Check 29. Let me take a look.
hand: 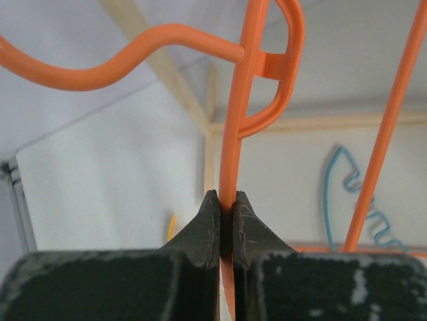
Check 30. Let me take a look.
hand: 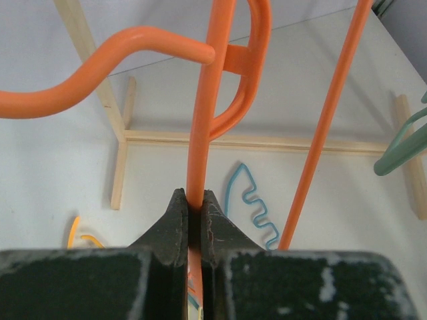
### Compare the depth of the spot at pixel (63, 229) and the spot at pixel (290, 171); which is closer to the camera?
the spot at pixel (63, 229)

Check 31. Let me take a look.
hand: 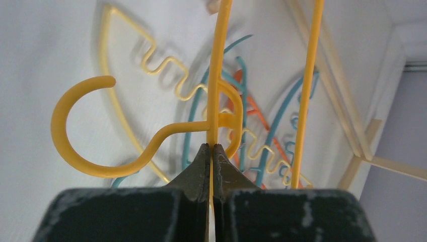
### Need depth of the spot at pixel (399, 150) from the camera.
28.6 inches

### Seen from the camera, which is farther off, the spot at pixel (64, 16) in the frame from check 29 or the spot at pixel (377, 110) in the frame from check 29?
the spot at pixel (377, 110) in the frame from check 29

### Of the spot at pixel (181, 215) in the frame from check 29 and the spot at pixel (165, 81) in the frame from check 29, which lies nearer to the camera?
the spot at pixel (165, 81) in the frame from check 29

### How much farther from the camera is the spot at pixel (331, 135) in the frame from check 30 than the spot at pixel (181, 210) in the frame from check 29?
3.4 inches

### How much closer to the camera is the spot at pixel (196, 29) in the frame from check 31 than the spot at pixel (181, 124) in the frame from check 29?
11.7 inches

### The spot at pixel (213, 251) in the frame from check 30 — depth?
2.9 inches

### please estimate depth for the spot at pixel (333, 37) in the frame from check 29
21.0 inches

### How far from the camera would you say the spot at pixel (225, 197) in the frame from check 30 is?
21.6 inches

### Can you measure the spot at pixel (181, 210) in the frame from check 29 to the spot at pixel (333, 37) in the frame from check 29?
17.2 inches

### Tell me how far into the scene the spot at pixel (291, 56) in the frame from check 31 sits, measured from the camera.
15.2 inches

